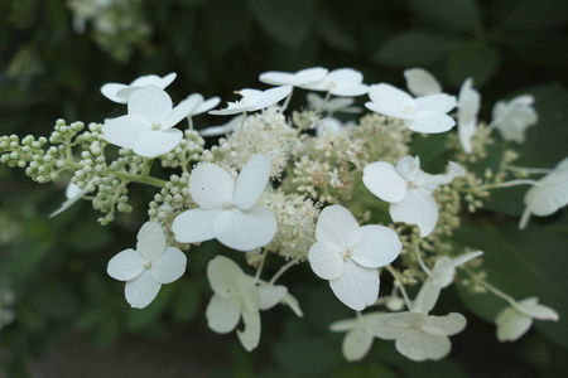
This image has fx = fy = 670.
Of the green leaf at (415, 48) and the white sterile floret at (229, 207), which has the smaller depth? -> the white sterile floret
Need to know the nearer one: the hydrangea flower at (351, 256) or pixel (43, 73). -> the hydrangea flower at (351, 256)
Please determine how far apart the white petal at (245, 228) and the white sterile floret at (229, 207) are. -> roughly 0.4 inches
